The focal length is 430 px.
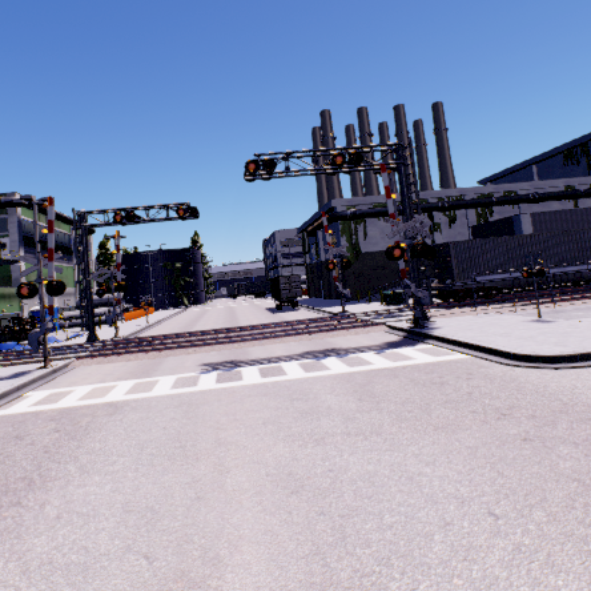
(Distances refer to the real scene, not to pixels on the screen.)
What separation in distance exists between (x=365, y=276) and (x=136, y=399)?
35.7 metres

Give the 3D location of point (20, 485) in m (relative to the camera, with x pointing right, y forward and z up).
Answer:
(-4.56, 7.00, -3.12)

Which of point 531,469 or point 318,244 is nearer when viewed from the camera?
point 531,469

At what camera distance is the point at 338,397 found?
10.6 metres

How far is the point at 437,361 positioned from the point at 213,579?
1056 centimetres

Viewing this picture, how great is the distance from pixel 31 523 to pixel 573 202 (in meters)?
56.3

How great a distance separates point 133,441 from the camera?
869cm

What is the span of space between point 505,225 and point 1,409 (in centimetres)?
4159

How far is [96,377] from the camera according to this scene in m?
16.2

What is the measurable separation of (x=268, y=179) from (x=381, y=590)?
1841 centimetres

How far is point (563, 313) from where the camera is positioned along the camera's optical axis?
2137 cm

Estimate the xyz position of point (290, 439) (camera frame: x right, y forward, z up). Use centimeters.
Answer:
(-12, 810, -261)

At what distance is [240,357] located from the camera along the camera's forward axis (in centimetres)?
1778

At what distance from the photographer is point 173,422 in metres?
9.70

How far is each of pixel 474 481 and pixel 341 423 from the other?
9.90ft

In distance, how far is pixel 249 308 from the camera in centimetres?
5715

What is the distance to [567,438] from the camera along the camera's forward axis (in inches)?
286

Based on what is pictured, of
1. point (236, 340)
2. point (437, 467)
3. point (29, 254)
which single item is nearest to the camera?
point (437, 467)

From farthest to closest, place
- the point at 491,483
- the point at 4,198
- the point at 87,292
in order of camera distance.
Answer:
the point at 4,198 → the point at 87,292 → the point at 491,483

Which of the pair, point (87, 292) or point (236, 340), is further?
point (87, 292)

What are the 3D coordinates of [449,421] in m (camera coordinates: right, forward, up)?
(2.81, 8.42, -2.29)

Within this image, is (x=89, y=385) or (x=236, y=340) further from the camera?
(x=236, y=340)

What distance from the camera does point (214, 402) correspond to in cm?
1110
